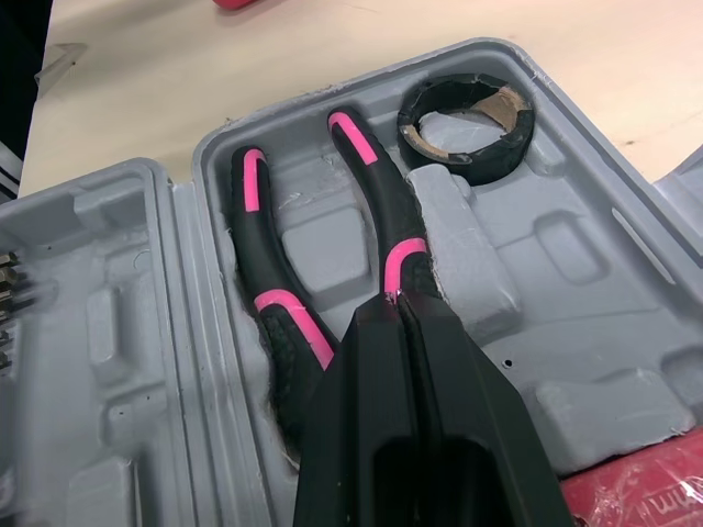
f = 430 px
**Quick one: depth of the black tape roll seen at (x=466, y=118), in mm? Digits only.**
143

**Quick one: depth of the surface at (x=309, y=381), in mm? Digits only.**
102

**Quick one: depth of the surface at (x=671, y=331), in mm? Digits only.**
100

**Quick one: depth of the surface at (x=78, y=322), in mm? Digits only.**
133

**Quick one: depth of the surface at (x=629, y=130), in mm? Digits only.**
145

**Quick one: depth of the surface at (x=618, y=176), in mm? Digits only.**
117

